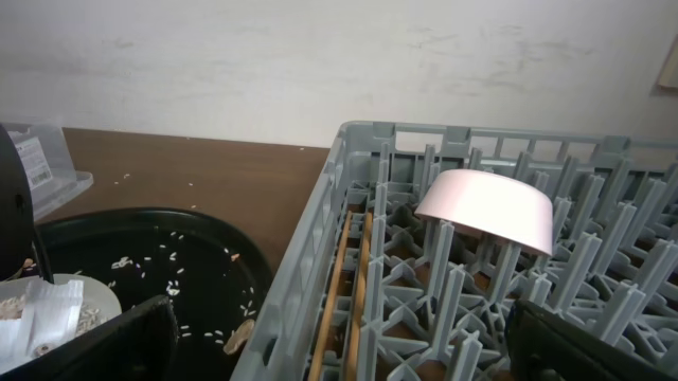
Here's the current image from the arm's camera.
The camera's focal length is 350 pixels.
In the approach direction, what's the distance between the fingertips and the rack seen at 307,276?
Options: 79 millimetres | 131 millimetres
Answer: 131 millimetres
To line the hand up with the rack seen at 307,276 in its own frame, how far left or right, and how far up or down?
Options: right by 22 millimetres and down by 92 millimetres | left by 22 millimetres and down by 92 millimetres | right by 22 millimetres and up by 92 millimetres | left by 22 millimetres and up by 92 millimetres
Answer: left by 22 millimetres and down by 92 millimetres
